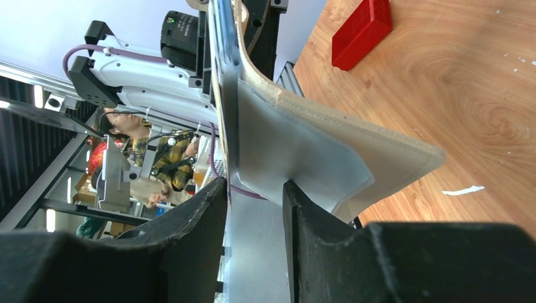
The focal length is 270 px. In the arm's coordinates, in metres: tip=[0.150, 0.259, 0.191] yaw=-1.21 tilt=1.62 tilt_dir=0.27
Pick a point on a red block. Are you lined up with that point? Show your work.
Red block: at (367, 26)
Where the gripper would land if lowered straight down: (259, 184)
Gap right in the image ≈ 0.045 m
Gap up in the image ≈ 0.289 m
Image right, in the arm's axes = (cos(yaw), sin(yaw)) = (cos(-1.21), sin(-1.21)) = (0.353, -0.936)
Image up, in the arm's axes = (-sin(yaw), cos(yaw)) = (0.936, 0.353)
Move = gap right × image right + gap up × image up = 0.045 × (0.353, -0.936) + 0.289 × (0.936, 0.353) = (0.286, 0.060) m
New position = tip + move = (0.150, 0.259) + (0.286, 0.060) = (0.436, 0.319) m
Length of the move = √(0.286² + 0.060²) = 0.292 m
Lined up (within 0.02 m)? 0.292 ≥ 0.02, so no
